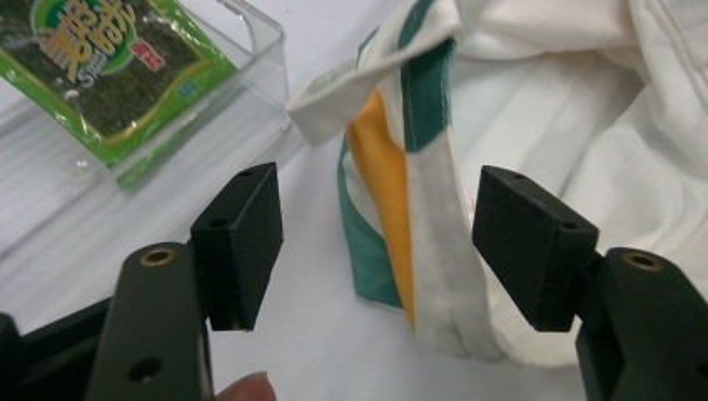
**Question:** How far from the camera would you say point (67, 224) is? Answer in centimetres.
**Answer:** About 22.3 cm

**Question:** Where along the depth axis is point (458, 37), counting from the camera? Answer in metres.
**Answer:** About 0.138 m

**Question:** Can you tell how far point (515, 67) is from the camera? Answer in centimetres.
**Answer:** About 31.1 cm

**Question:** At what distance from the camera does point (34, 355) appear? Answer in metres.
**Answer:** About 0.063 m

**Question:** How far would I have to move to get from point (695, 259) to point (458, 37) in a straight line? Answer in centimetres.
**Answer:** About 14.6 cm

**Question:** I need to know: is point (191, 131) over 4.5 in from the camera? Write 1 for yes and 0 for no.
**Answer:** 1

